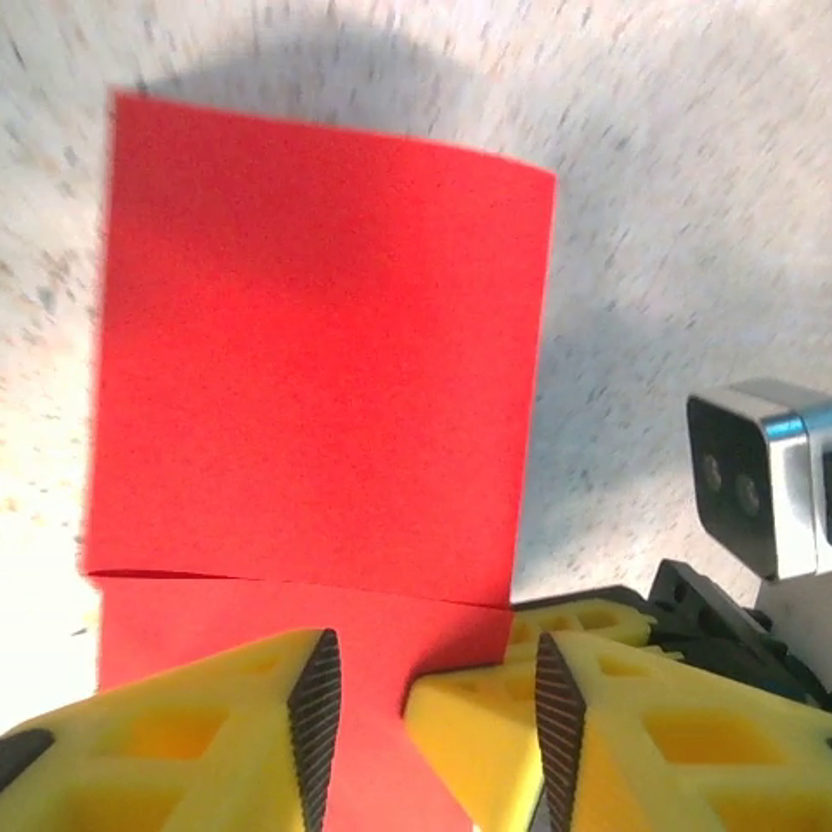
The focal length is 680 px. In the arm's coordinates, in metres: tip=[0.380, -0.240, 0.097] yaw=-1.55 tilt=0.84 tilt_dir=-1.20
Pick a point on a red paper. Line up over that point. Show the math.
Red paper: pixel (318, 342)
Going straight down, the gripper lands at: (179, 520)
Gap right in the image ≈ 0.027 m
Gap up in the image ≈ 0.037 m
Image right, in the arm's axes = (cos(yaw), sin(yaw)) = (cos(-1.55), sin(-1.55)) = (0.021, -1.000)
Image up, in the arm's axes = (-sin(yaw), cos(yaw)) = (1.000, 0.021)
Move = gap right × image right + gap up × image up = 0.027 × (0.021, -1.000) + 0.037 × (1.000, 0.021) = (0.038, -0.026) m
Goal = tip + move = (0.380, -0.240) + (0.038, -0.026) = (0.418, -0.266) m
Length of the move = √(0.038² + (-0.026)²) = 0.046 m
Lined up to begin with (within 0.02 m)? 0.046 ≥ 0.02, so no
